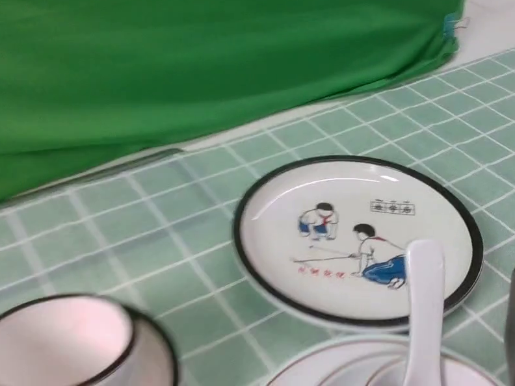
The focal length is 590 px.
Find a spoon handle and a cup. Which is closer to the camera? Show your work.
Spoon handle: pixel (425, 260), depth ≈ 26.3 cm
Cup: pixel (61, 341), depth ≈ 30.3 cm
Comparison: 26.3 < 30.3
Answer: spoon handle
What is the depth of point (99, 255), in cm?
43.6
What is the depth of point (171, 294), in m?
0.413
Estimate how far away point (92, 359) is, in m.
0.300
